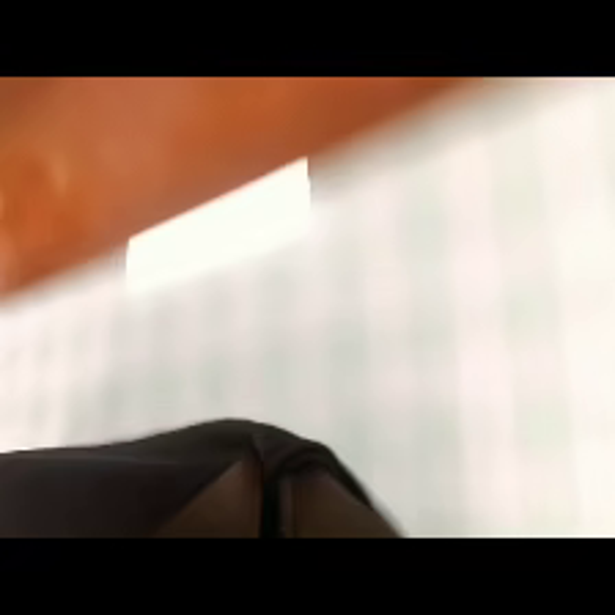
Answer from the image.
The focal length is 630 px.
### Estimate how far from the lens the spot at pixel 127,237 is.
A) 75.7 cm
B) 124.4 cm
A

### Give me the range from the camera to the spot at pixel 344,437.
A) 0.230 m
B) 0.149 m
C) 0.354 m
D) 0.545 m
D

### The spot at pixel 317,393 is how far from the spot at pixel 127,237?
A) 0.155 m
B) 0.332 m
B

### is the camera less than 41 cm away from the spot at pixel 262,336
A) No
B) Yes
A

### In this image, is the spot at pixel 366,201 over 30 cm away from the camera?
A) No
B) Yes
B

